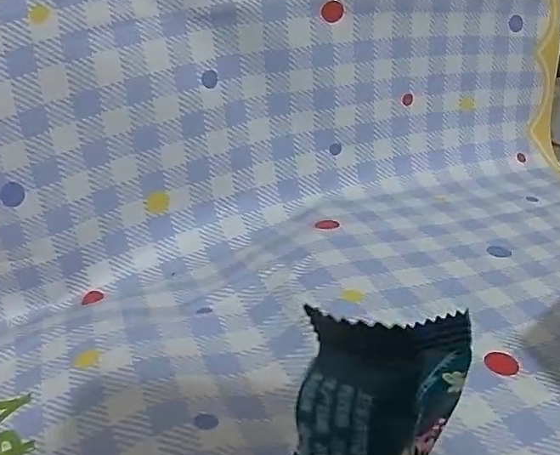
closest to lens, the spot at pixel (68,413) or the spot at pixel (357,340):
the spot at pixel (357,340)
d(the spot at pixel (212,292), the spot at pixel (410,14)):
0.230 m
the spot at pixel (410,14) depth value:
0.340 m
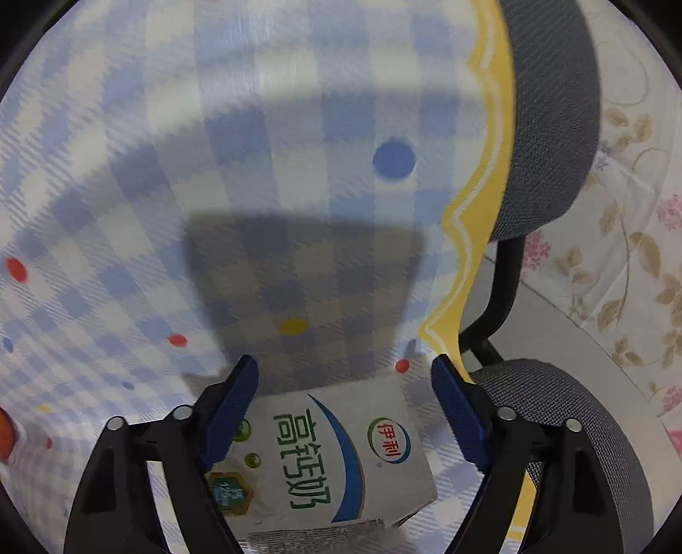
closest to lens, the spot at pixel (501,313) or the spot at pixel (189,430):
the spot at pixel (189,430)
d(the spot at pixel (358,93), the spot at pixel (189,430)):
0.112 m
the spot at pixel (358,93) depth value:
0.056 m
